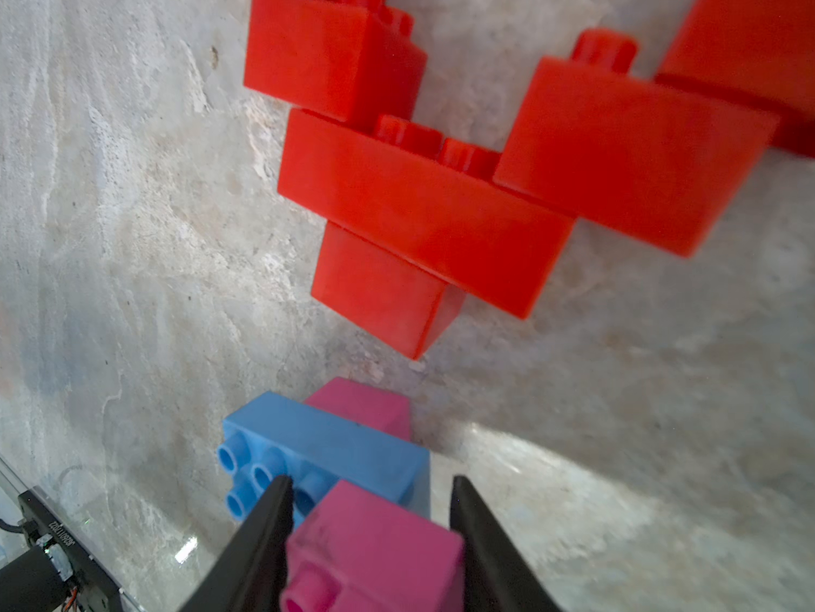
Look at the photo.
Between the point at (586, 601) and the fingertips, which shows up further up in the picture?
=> the fingertips
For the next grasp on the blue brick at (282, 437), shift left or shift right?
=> left
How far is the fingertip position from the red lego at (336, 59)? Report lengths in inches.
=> 3.8 in
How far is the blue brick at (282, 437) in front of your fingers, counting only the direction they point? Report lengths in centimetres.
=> 1.2 cm
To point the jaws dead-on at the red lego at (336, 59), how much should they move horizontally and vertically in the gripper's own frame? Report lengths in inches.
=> left 0.4 in / up 3.7 in
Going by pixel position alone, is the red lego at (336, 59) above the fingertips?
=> yes
